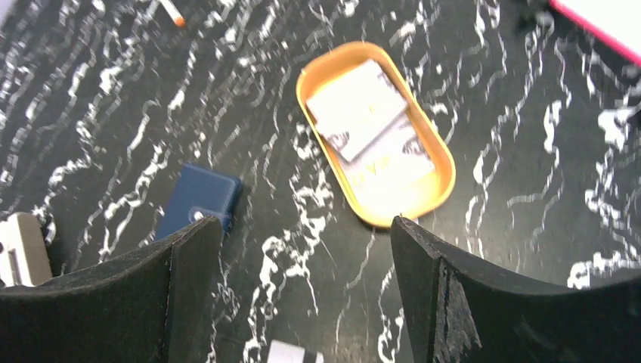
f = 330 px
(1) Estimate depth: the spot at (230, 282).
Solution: Looks like 35.0 cm.
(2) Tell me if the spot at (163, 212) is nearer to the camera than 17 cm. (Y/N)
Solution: N.
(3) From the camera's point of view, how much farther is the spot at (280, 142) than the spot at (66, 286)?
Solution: 30.9 cm more distance.
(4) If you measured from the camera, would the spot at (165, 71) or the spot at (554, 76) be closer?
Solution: Pretty sure it's the spot at (554, 76).
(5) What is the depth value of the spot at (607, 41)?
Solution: It's about 31.1 cm away.
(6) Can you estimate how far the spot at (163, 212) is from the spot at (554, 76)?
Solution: approx 45.5 cm
